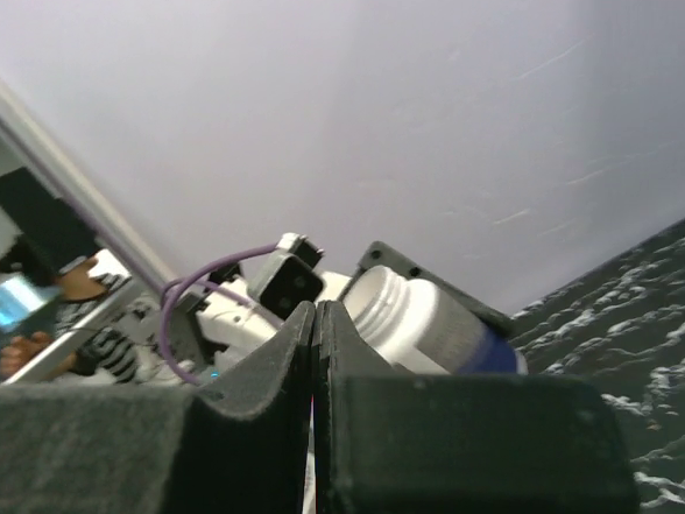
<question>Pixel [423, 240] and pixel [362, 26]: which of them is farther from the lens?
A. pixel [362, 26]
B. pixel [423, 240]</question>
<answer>B</answer>
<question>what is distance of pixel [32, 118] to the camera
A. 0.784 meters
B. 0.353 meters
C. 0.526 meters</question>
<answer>A</answer>
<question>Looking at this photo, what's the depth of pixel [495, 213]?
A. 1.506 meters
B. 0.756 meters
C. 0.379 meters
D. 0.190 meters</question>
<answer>B</answer>
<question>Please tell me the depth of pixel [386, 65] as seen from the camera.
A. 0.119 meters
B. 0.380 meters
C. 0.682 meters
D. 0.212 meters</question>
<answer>C</answer>
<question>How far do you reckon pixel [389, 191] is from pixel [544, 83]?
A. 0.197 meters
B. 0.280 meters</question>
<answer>B</answer>
